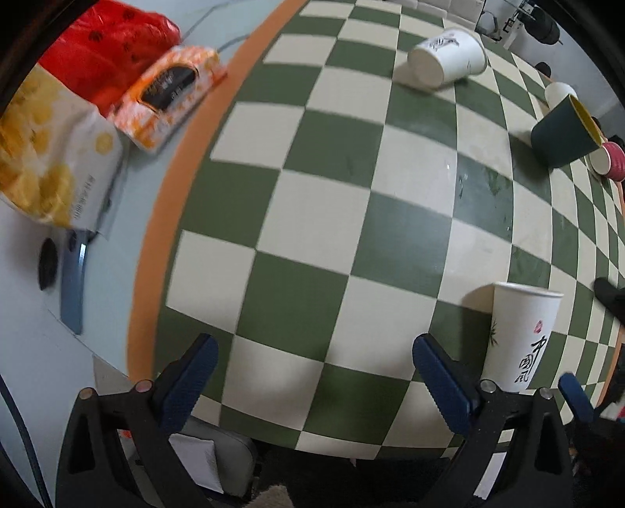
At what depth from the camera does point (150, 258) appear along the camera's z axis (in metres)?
0.252

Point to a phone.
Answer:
(72, 289)

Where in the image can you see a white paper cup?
(449, 57)

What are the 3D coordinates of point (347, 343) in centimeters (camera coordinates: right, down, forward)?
(3.5, 7.9, 23.2)

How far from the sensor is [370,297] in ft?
0.769

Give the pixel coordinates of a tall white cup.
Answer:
[520, 336]

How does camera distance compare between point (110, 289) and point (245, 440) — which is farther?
point (245, 440)

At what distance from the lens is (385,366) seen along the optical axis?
8.97 inches

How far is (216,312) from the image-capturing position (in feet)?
0.797

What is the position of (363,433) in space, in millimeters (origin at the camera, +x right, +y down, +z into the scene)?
(58, 195, 223)

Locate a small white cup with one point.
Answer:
[559, 92]

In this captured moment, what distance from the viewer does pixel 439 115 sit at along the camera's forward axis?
0.243 m

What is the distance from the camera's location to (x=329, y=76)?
25.6 centimetres

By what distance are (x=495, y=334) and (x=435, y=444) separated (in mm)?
161

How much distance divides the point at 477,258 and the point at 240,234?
269mm

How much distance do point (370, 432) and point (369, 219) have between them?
0.242 metres

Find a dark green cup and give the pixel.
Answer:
(566,137)

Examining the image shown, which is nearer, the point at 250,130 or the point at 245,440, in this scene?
the point at 250,130

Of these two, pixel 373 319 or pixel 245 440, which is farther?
pixel 245 440

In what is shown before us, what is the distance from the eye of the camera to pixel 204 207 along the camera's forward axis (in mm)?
252

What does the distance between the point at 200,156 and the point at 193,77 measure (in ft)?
0.408

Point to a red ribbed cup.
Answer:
(613, 162)

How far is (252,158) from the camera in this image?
0.829 ft
